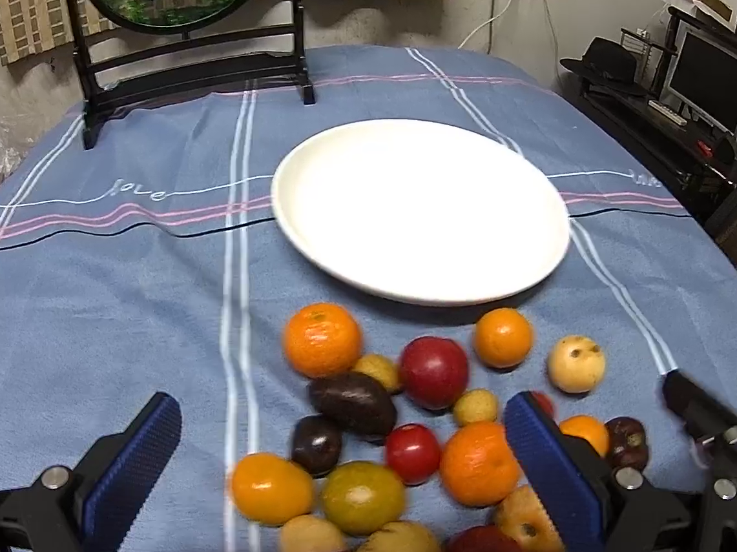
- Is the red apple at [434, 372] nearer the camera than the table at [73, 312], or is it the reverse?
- the red apple
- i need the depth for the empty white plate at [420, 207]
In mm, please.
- 347 millimeters
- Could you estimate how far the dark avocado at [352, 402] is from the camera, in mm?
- 187 millimeters
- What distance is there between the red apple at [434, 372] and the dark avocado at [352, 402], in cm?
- 4.9 centimeters
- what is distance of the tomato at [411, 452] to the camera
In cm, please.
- 18.0 centimeters
